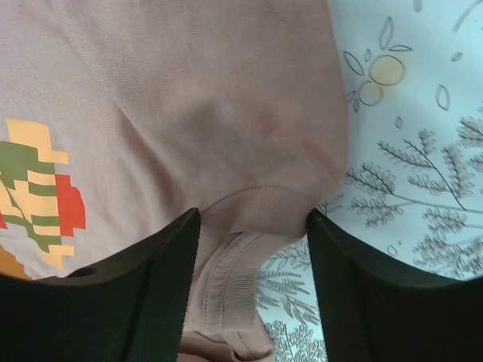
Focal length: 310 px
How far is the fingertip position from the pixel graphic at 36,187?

I'd put it at 12cm.

